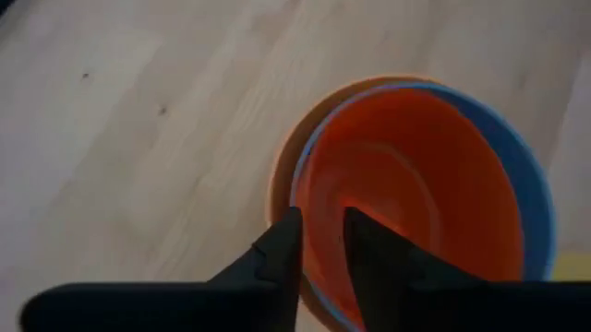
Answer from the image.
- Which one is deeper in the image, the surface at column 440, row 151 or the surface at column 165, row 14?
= surface at column 165, row 14
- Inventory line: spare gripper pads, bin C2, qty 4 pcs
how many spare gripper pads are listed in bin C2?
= 4 pcs
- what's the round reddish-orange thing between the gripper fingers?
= It looks like a bowl or cup.
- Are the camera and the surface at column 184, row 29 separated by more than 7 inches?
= Yes
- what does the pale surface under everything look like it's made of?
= It looks like light-coloured wood.
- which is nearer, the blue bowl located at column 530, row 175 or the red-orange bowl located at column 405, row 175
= blue bowl
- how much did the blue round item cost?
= Can't tell from the photo.
